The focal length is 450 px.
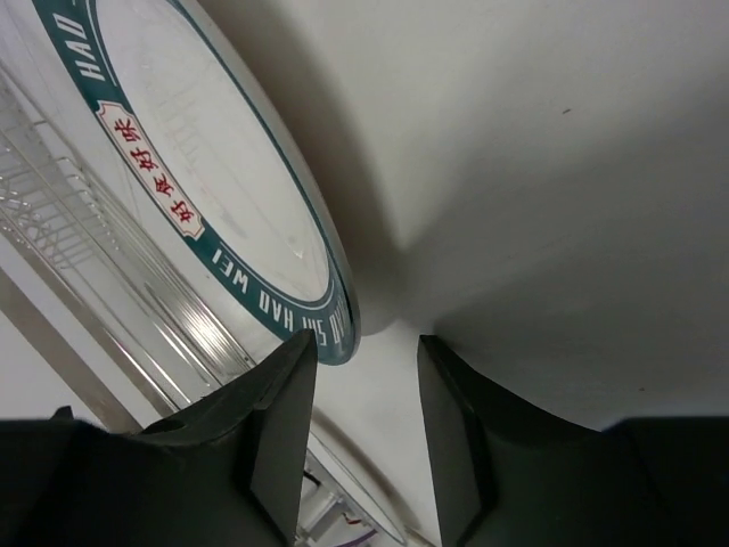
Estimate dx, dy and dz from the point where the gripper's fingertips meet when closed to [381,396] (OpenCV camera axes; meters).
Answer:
(0.007, 0.036, 0.074)

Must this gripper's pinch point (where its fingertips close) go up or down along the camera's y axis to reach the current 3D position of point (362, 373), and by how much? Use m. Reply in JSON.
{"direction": "down", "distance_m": 0.025}

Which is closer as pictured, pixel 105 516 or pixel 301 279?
pixel 105 516

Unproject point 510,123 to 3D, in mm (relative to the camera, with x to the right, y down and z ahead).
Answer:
(22, -25, 72)

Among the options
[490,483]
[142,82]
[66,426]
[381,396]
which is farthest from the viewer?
[381,396]

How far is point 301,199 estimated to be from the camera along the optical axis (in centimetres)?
13.8

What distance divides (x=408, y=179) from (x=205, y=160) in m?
0.11

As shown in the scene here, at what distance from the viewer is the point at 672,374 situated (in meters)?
0.08

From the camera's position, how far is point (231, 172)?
16.8 cm

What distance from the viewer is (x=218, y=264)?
24.1 cm

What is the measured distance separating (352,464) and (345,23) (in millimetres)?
429

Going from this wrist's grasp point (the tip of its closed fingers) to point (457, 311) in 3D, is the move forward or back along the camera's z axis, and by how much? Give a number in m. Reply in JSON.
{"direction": "back", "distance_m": 0.028}

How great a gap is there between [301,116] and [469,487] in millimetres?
94

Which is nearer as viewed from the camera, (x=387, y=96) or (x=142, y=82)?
(x=387, y=96)

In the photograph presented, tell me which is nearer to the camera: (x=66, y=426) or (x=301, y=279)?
(x=66, y=426)

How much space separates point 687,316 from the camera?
7.0 cm

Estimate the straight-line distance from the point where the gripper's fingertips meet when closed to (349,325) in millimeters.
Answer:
8

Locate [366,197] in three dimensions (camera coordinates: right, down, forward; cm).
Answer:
(-0.2, -2.1, 11.8)

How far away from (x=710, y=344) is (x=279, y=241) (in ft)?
0.46

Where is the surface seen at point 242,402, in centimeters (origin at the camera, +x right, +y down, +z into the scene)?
(-2.5, 2.4, 8.7)

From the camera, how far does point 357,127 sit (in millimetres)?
102

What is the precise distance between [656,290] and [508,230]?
0.090ft

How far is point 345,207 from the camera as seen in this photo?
130 mm

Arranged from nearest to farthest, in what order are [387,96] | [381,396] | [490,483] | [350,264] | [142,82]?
[490,483] < [387,96] < [350,264] < [142,82] < [381,396]

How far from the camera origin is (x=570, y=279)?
0.08 m

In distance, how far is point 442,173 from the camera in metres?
0.09

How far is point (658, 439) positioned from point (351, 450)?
1.283 feet
